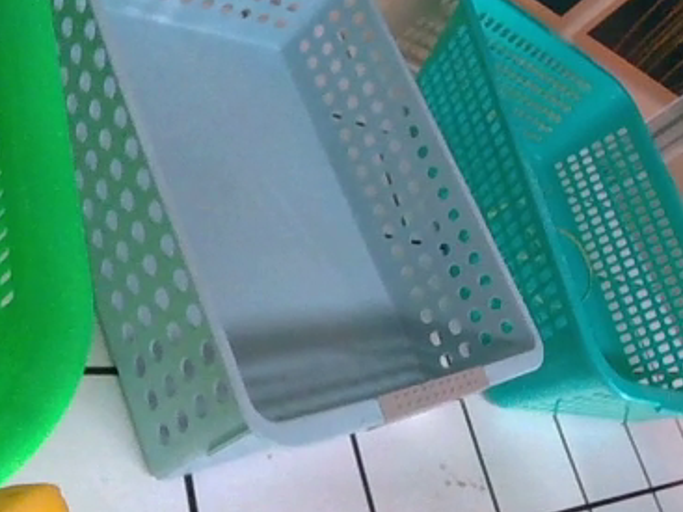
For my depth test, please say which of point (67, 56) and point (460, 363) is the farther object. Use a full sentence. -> Checking point (67, 56) against point (460, 363), the farther from the camera turns out to be point (460, 363).
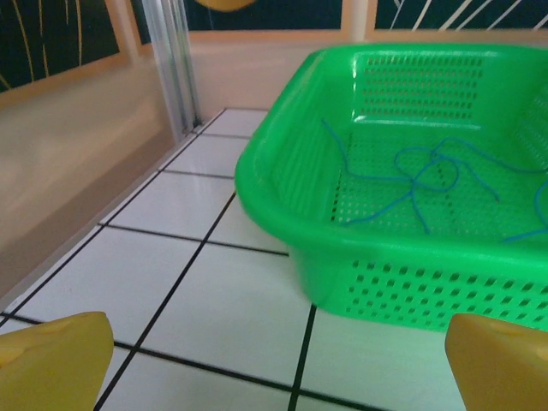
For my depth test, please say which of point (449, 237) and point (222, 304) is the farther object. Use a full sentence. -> Checking point (449, 237) against point (222, 304), the farther from the camera turns out to be point (222, 304).
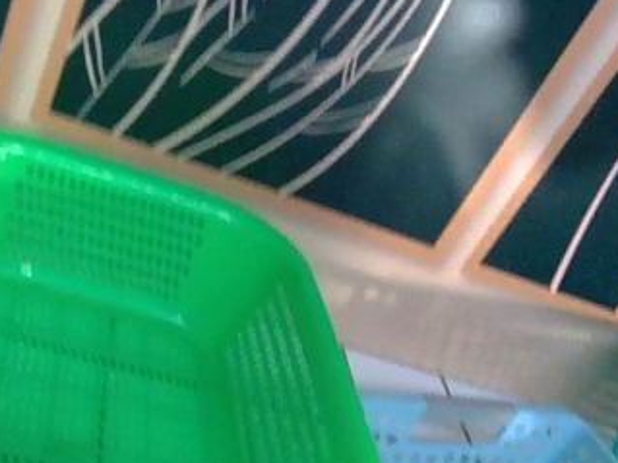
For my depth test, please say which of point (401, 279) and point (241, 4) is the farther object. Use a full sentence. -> Checking point (401, 279) against point (241, 4), the farther from the camera turns out to be point (401, 279).
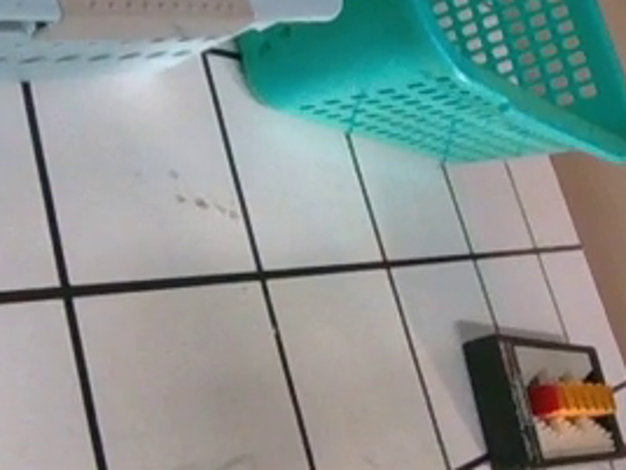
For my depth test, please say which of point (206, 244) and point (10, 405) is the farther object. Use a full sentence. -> Checking point (206, 244) against point (10, 405), the farther from the camera turns out to be point (206, 244).
